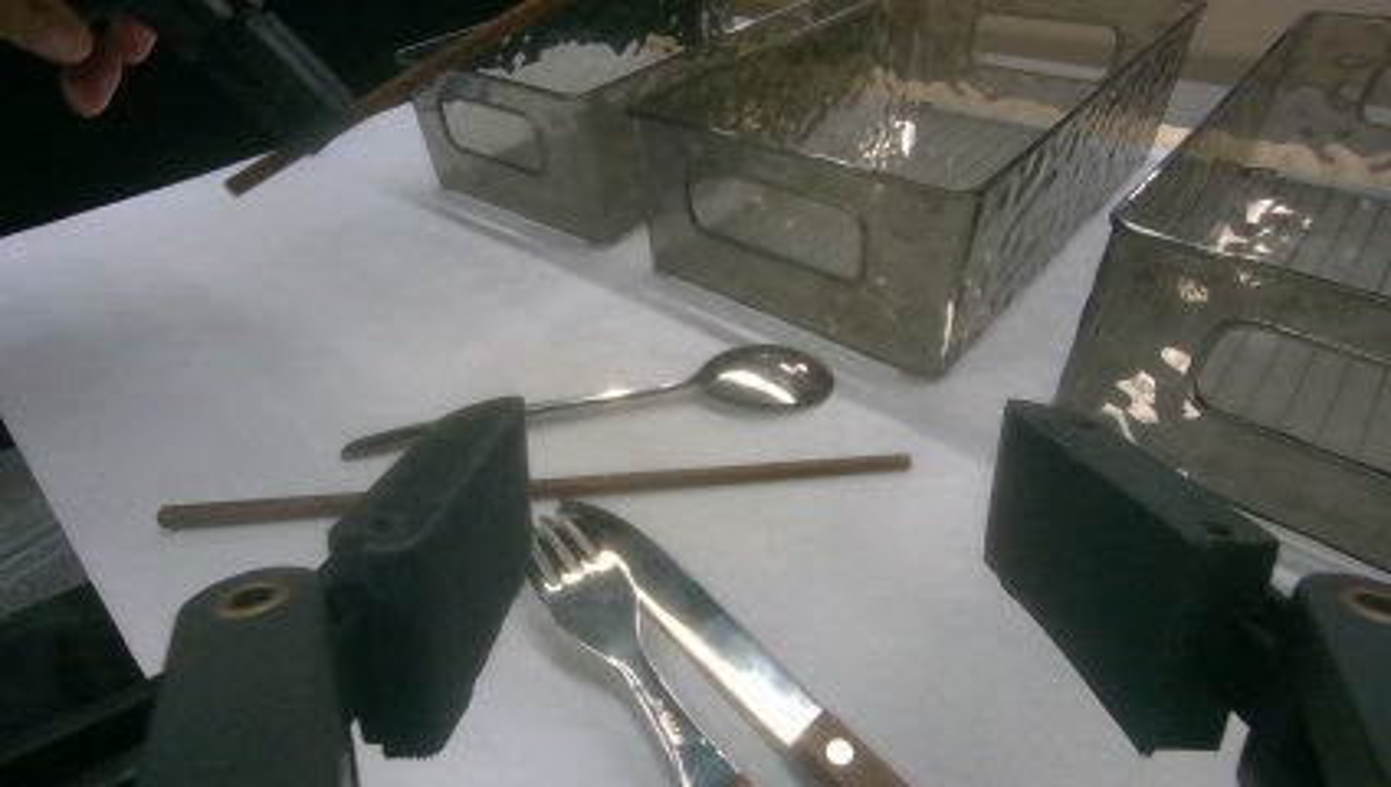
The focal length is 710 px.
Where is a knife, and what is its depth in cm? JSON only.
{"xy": [706, 631], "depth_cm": 19.5}
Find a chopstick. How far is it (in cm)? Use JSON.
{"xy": [310, 506], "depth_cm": 24.3}
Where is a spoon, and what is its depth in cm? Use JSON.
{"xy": [759, 375], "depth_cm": 28.0}
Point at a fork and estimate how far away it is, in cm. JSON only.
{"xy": [582, 582], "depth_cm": 19.5}
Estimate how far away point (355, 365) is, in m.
0.306
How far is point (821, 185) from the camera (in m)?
0.247
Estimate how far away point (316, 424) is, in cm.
27.9
